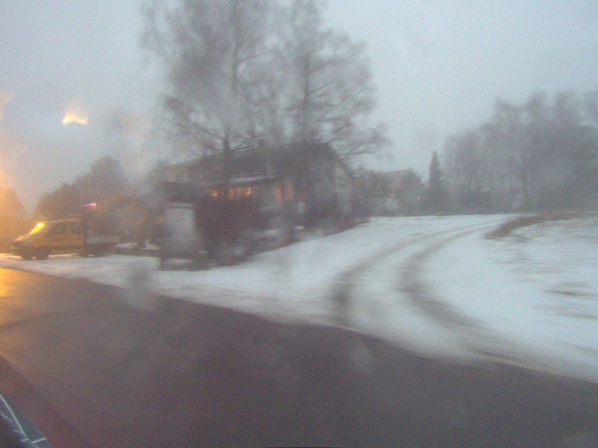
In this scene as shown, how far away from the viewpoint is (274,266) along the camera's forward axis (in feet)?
41.5

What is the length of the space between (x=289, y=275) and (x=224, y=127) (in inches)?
375

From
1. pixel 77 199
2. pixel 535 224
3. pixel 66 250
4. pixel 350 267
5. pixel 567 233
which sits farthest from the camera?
pixel 77 199

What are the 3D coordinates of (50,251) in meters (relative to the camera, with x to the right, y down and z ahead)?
(-14.28, 1.50, 21.61)

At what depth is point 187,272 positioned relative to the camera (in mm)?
11406

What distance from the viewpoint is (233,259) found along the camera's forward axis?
13486 millimetres

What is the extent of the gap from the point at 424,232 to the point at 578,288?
1596cm

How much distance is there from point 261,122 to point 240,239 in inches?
462

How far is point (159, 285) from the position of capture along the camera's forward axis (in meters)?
9.74

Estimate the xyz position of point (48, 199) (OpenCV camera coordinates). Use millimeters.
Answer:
(-29014, -2767, 43512)

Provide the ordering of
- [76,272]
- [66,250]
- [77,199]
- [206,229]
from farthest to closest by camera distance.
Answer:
[77,199] → [66,250] → [76,272] → [206,229]

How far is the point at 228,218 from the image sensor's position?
1256cm

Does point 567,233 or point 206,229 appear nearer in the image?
point 206,229

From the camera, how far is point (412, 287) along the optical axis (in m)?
8.60

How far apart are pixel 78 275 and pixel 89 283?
8.26 feet

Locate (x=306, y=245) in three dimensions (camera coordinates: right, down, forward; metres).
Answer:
(0.39, 1.05, 18.76)

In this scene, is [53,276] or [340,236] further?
[340,236]

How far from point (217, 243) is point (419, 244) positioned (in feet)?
32.3

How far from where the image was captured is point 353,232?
2463 cm

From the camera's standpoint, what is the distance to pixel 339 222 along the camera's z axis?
87.4 feet

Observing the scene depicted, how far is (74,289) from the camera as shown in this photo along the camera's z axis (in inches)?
399

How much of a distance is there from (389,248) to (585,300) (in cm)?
1015

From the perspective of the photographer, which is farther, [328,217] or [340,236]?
[328,217]
